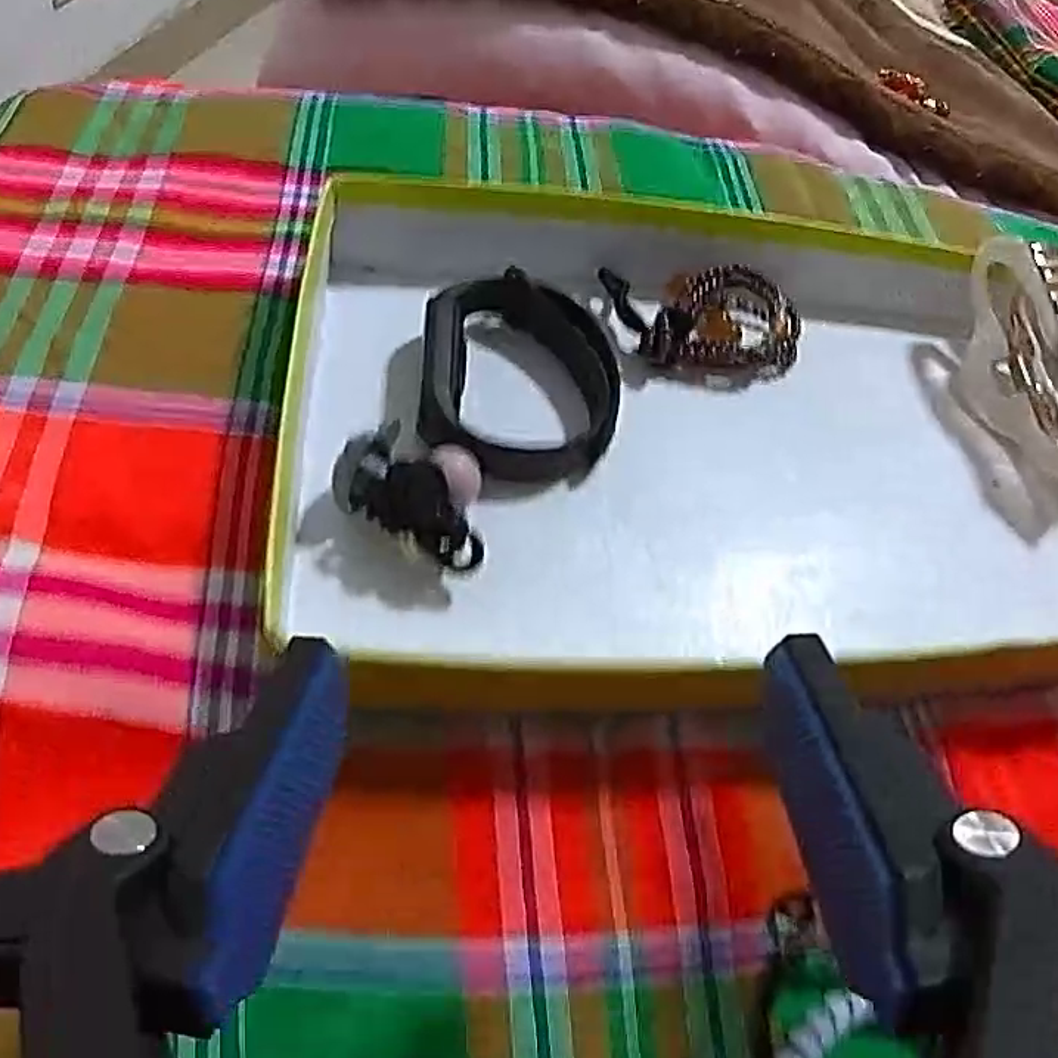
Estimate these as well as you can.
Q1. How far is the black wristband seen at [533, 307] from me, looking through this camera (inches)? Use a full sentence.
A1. Looking through the camera, the black wristband seen at [533, 307] is about 10.2 inches away.

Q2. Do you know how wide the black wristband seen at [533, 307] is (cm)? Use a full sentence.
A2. The black wristband seen at [533, 307] is roughly 5.3 centimeters across.

